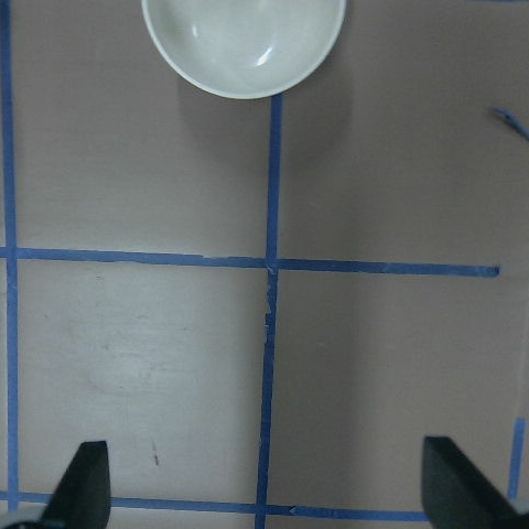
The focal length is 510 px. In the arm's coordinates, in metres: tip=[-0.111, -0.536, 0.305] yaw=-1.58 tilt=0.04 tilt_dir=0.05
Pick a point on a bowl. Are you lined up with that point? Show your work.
Bowl: pixel (237, 49)
Spot straight below the gripper: (239, 306)
Gap right in the picture ≈ 0.002 m
Gap up in the picture ≈ 0.222 m
Picture right, in the arm's axes = (cos(yaw), sin(yaw)) = (cos(-1.58), sin(-1.58)) = (-0.009, -1.000)
Picture up, in the arm's axes = (-sin(yaw), cos(yaw)) = (1.000, -0.009)
Move = gap right × picture right + gap up × picture up = 0.002 × (-0.009, -1.000) + 0.222 × (1.000, -0.009) = (0.222, -0.004) m
New position = tip + move = (-0.111, -0.536) + (0.222, -0.004) = (0.111, -0.540) m
Length of the move = √(0.222² + (-0.004)²) = 0.222 m
Lined up (within 0.02 m)? 0.222 ≥ 0.02, so no
